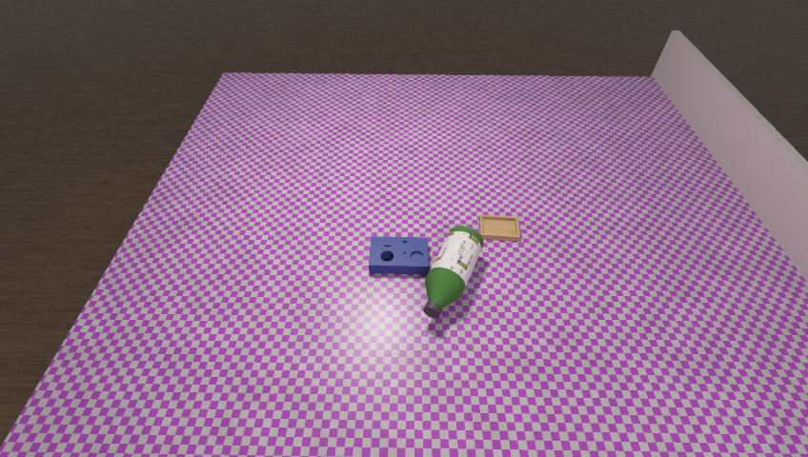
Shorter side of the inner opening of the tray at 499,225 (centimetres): 4.7
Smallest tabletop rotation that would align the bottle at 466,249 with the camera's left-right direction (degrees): 66
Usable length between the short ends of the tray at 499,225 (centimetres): 6.9
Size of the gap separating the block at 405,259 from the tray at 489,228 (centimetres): 10.9
